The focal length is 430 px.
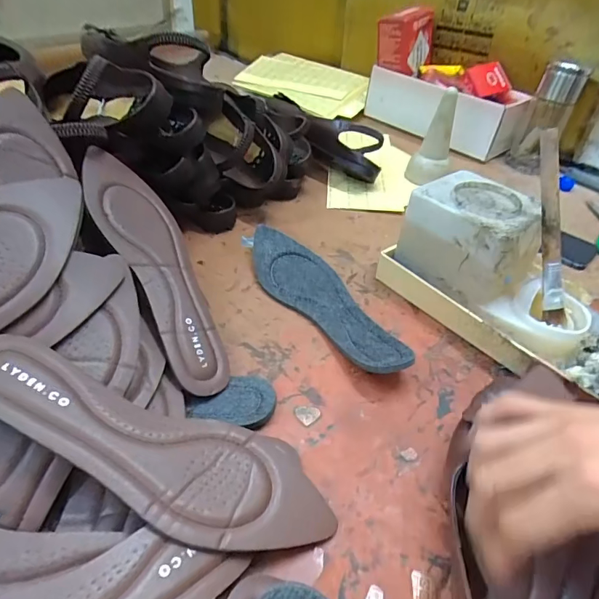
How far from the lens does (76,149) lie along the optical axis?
1.287 feet

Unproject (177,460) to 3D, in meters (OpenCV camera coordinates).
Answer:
(-0.079, 0.104, 0.277)

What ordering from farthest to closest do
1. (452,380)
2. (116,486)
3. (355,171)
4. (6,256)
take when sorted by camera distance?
(355,171)
(452,380)
(6,256)
(116,486)

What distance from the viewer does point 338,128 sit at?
0.63 meters

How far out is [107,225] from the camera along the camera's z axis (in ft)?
1.20

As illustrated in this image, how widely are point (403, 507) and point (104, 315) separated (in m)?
0.27

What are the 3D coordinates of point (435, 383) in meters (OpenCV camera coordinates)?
(0.128, 0.079, 0.401)

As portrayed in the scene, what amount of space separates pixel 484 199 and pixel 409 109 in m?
0.47

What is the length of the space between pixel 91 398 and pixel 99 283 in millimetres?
97

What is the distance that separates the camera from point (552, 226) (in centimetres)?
39.9

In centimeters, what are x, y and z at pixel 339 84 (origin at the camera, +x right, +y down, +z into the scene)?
(9.2, -48.7, 97.1)

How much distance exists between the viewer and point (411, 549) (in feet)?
0.95

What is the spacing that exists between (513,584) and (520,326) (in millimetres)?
246

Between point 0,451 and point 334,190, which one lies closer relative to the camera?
point 0,451

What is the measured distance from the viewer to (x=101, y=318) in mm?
326

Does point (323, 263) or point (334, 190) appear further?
point (334, 190)

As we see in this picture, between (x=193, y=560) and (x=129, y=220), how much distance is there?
0.910 ft

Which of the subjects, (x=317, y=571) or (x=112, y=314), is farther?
(x=112, y=314)

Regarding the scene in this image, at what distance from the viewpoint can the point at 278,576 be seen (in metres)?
0.27

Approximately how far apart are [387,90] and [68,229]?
0.67 m

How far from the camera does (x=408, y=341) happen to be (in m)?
0.44

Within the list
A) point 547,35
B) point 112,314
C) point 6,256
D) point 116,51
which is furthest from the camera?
point 547,35

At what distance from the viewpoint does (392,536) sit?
29.6 centimetres
